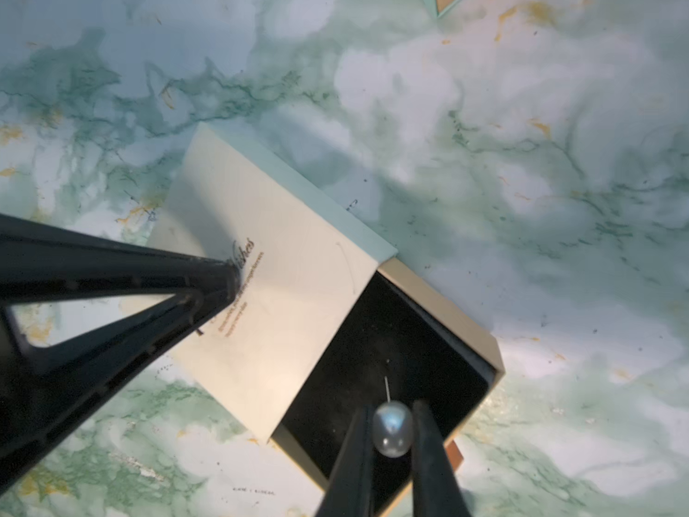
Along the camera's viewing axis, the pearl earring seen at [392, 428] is 9.1 cm out.
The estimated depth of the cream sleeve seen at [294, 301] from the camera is 12.9 cm.
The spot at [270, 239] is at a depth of 12.9 cm.
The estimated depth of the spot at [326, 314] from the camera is 12.5 cm.
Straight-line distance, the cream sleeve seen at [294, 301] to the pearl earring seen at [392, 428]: 5.9 cm.
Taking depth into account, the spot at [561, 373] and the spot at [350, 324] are 9.5 cm apart.
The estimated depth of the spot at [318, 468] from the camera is 14.1 cm.
